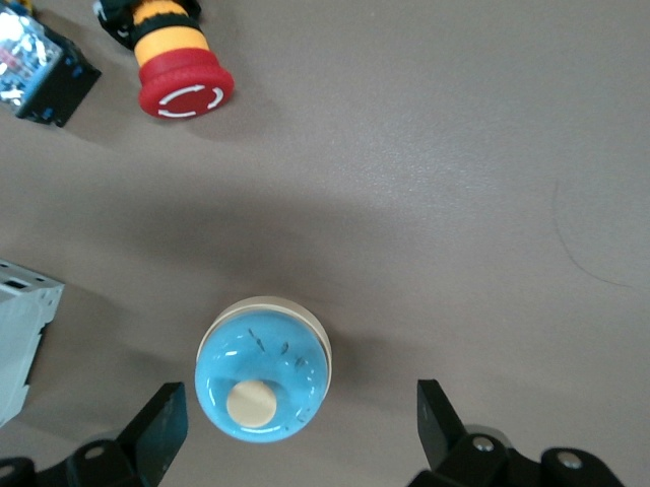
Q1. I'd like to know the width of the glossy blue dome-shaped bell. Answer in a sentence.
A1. The true width of the glossy blue dome-shaped bell is 5.7 cm.

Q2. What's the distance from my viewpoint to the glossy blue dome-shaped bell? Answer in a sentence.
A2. From where the picture was taken, the glossy blue dome-shaped bell is about 15.8 cm away.

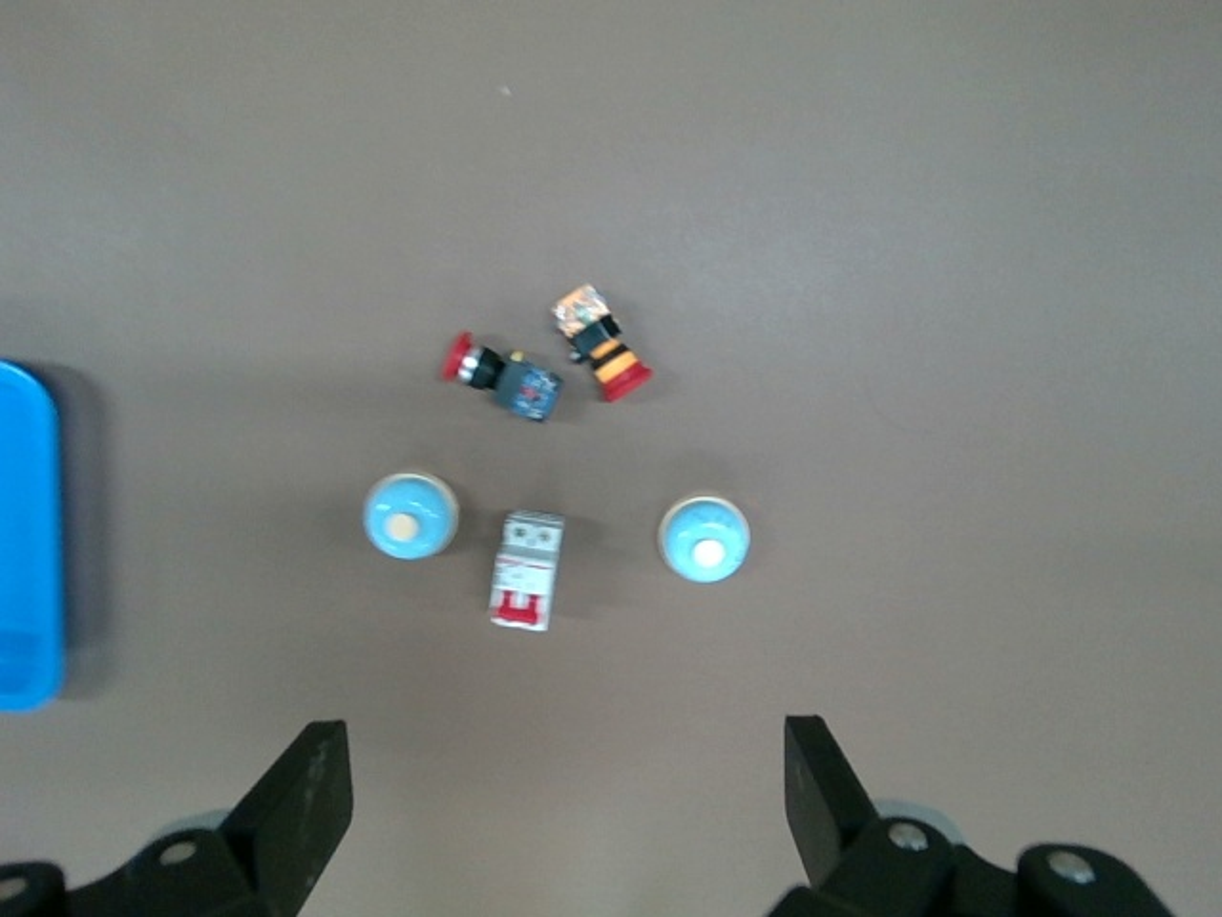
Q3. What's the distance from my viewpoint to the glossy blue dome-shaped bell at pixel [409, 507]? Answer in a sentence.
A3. From where the picture was taken, the glossy blue dome-shaped bell at pixel [409, 507] is about 51.3 cm away.

